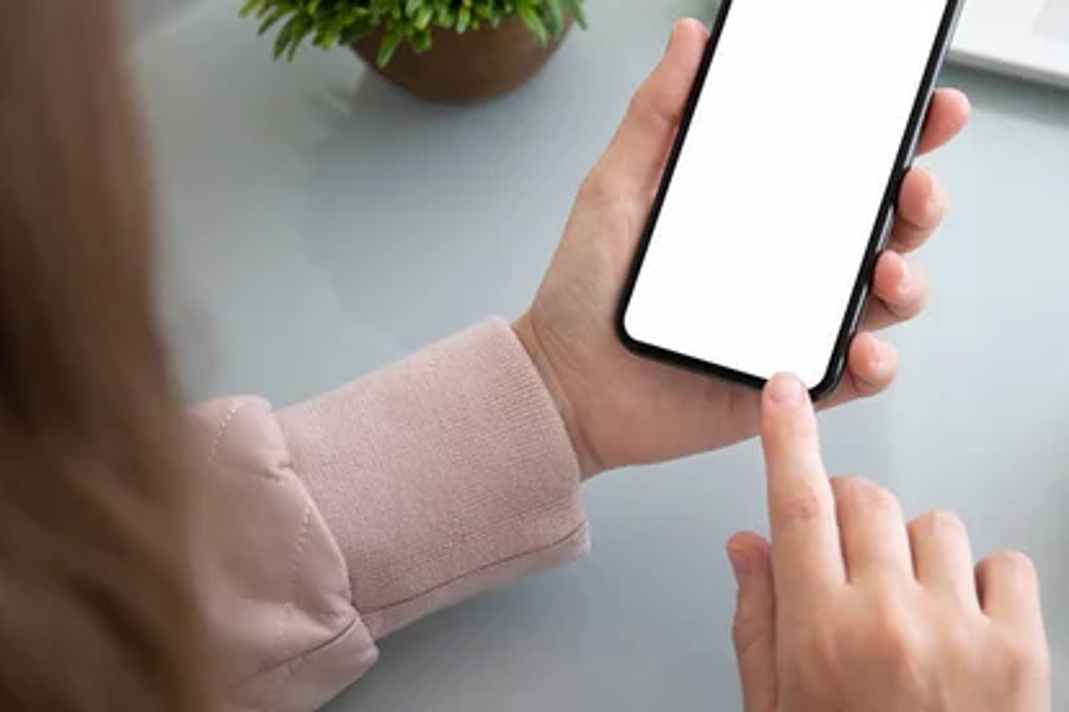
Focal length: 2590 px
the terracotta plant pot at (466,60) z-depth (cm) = 87
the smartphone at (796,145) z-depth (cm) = 77
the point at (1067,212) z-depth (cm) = 87
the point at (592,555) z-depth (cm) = 78
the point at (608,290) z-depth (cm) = 78
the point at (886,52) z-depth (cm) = 77
